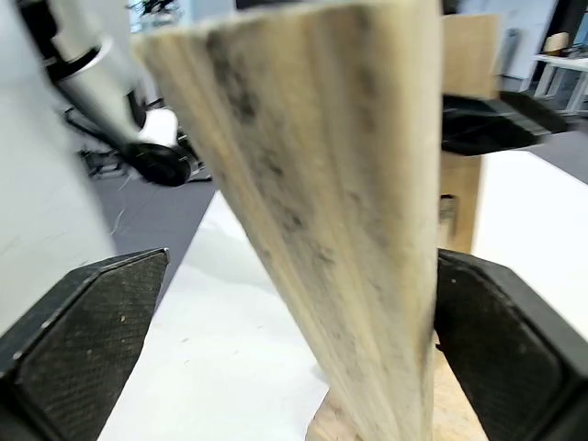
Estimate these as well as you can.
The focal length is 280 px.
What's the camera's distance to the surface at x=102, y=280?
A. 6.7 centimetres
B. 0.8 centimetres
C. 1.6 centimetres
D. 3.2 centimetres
A
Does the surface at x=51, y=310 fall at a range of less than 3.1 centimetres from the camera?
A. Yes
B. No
B
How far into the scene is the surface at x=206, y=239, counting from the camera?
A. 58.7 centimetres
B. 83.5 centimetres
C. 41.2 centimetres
C
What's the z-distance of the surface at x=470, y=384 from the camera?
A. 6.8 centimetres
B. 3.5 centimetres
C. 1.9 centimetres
A
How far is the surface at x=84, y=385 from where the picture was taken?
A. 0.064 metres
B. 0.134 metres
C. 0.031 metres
A
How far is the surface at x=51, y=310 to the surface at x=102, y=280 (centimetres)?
1.1 centimetres
